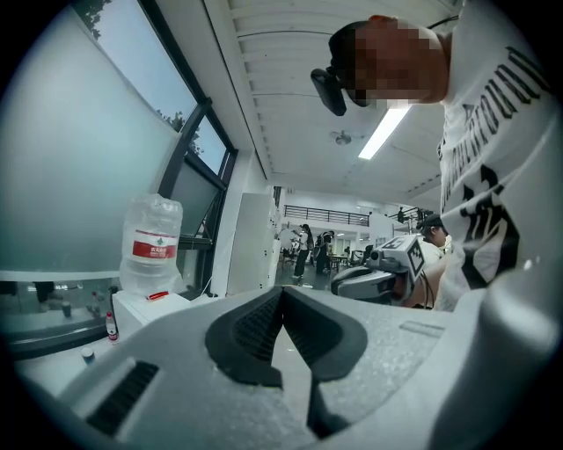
depth reading for point x=254, y=244 ... 201 cm
point x=167, y=213 range from camera ... 56 cm
deeper of point x=204, y=170 and point x=186, y=115 ... point x=204, y=170
point x=256, y=229 observed depth ... 206 cm
foreground pick, point x=337, y=325 vs point x=246, y=128 ... point x=337, y=325
point x=204, y=170 to point x=246, y=128 dist ... 97 cm
3D distance between point x=167, y=213 and point x=337, y=325 ... 80 cm
